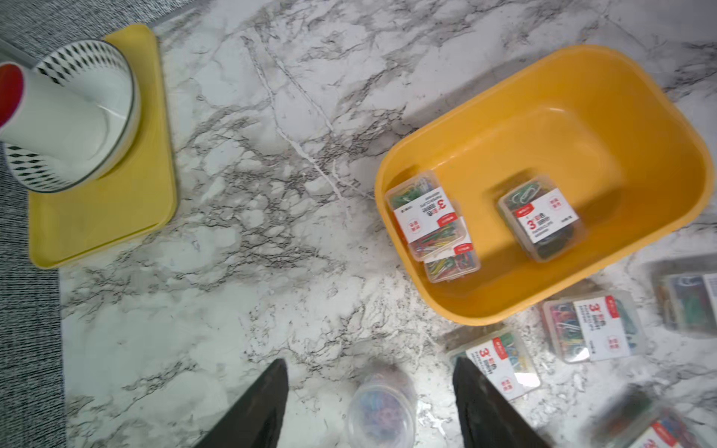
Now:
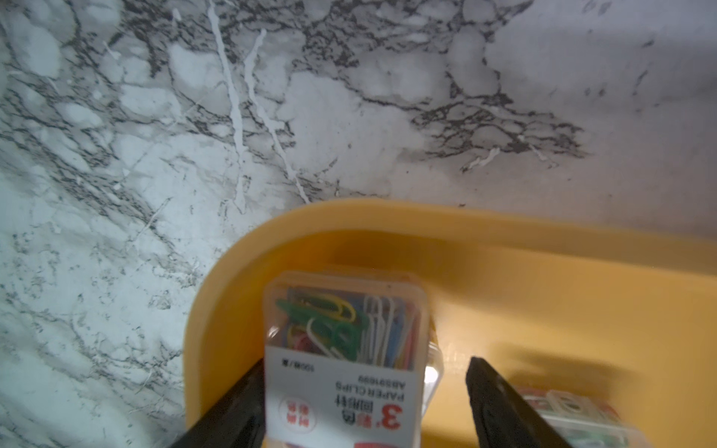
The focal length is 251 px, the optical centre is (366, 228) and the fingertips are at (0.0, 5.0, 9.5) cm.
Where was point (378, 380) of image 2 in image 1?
[431, 195]
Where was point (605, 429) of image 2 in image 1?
[529, 181]
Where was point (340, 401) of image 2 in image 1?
[424, 210]
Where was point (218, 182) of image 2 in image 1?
[338, 216]
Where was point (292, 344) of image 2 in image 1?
[401, 205]
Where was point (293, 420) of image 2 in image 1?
[414, 229]
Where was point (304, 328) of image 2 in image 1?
[399, 200]
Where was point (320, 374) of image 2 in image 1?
[414, 207]
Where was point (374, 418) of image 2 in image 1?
[437, 208]
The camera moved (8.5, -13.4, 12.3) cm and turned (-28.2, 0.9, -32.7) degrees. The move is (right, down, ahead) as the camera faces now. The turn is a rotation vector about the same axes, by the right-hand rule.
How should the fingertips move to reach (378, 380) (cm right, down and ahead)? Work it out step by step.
Match in image 1: (431, 195)
Lens distortion: small
Without the rotation = (431, 195) rotated by (28.2, -0.9, 32.7) degrees = (484, 108)
Parallax in y = 108 - 380 = -272 px
Pixels from centre = 108 - 228 = -120 px
Depth = (focal length · move down - pixels from centre · move ahead) / parallax = (251 · (-13.4) - (-120) · 12.3) / (-272) = (-3363.4 - (-1476)) / (-272) = -1887.4 / (-272) = 6.9 cm
Right of the camera ≈ 0.3 cm
Down from the camera ≈ 3.9 cm
From the fingertips = (right, down, depth) - fingertips = (0.3, 3.9, 6.9) - (0.0, 5.0, 9.5) = (0.3, -1.1, -2.6) cm
Would closing now pinch that exact spot? no
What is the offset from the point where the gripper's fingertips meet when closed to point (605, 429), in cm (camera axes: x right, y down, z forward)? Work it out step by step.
Match in image 1: (529, 181)
Lens distortion: small
Without the rotation = (529, 181) rotated by (28.2, -0.9, 32.7) degrees = (580, 157)
Parallax in y = 157 - 429 = -272 px
Pixels from centre = 157 - 228 = -71 px
Depth = (focal length · move down - pixels from centre · move ahead) / parallax = (251 · (-13.4) - (-71) · 12.3) / (-272) = (-3363.4 - (-873.3)) / (-272) = -2490.1 / (-272) = 9.2 cm
Right of the camera ≈ 8.8 cm
Down from the camera ≈ 6.9 cm
From the fingertips = (right, down, depth) - fingertips = (8.8, 6.9, 9.2) - (0.0, 5.0, 9.5) = (8.8, 1.9, -0.3) cm
Would closing now pinch that exact spot? no
